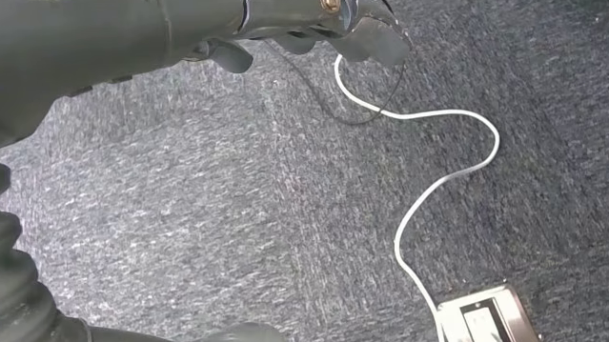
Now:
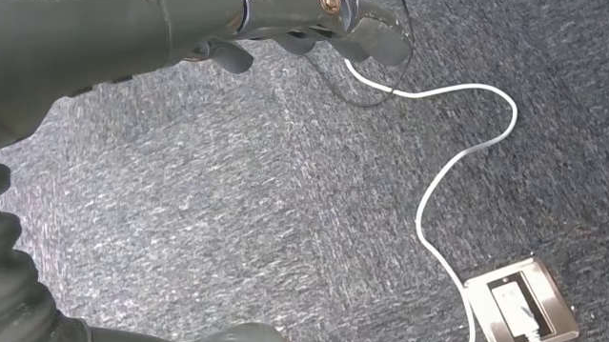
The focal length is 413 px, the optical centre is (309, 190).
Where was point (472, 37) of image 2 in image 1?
[460, 63]
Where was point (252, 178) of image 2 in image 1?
[236, 188]
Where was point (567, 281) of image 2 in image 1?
[536, 310]
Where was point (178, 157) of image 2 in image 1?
[163, 161]
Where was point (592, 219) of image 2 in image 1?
[564, 251]
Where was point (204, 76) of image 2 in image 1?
[195, 82]
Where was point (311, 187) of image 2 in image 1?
[294, 200]
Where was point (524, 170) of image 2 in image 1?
[503, 198]
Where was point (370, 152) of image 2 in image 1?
[354, 170]
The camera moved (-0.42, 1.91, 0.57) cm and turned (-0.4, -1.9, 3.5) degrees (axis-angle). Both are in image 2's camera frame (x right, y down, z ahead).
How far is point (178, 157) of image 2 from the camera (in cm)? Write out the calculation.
In image 1: (163, 161)
Lens distortion: small
Corrected for the turn = (163, 161) rotated by (0.4, 1.9, -3.5) degrees = (177, 167)
Disparity in y = 167 - 157 = 10 px
Pixels from centre = 167 - 190 = -23 px
Depth = (focal length × move down - pixels from centre × move ahead) / disparity = (413 × 1.91 - (-23) × 0.57) / 10 = (788.83 - (-13.11)) / 10 = 801.94 / 10 = 80.2 cm
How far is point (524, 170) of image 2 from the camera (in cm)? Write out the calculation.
In image 1: (503, 198)
Lens distortion: small
Corrected for the turn = (503, 198) rotated by (0.4, 1.9, -3.5) degrees = (520, 183)
Disparity in y = 183 - 170 = 13 px
Pixels from centre = 183 - 190 = -7 px
Depth = (focal length × move down - pixels from centre × move ahead) / disparity = (413 × 1.91 - (-7) × 0.57) / 13 = (788.83 - (-3.99)) / 13 = 792.82 / 13 = 61.0 cm
